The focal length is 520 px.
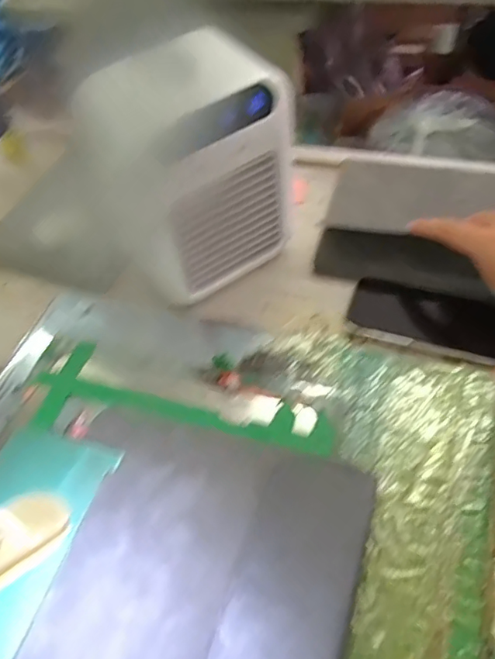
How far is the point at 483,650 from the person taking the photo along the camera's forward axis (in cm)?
34.8

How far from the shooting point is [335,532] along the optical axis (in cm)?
39.3

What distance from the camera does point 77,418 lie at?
46.9cm

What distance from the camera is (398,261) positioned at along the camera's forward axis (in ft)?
1.72

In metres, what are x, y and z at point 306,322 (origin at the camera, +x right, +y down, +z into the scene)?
(0.059, -0.007, 0.526)

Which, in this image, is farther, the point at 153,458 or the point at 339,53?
the point at 339,53

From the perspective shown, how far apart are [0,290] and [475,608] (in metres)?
0.56

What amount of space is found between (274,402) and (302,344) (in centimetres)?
7.1

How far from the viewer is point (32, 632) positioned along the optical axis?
374 millimetres

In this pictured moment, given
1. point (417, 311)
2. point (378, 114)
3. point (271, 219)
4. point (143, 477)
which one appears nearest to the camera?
point (143, 477)

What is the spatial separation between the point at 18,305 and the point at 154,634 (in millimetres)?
382

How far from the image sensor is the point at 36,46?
1.52 meters

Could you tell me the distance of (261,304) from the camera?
55.2 cm

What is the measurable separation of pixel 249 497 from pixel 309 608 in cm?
8.9

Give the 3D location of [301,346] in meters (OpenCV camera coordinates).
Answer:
(0.051, 0.017, 0.496)

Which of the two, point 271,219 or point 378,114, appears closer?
point 271,219

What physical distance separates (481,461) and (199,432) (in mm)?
229

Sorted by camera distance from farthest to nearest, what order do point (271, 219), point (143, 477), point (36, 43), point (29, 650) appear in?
point (36, 43) → point (271, 219) → point (143, 477) → point (29, 650)

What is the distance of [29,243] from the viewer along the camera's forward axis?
62.6 centimetres

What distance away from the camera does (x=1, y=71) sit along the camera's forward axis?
5.045 ft

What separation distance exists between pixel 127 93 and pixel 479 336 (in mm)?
424

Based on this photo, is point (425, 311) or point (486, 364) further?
point (425, 311)

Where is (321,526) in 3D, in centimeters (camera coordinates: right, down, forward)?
(5.6, 14.9, 39.5)
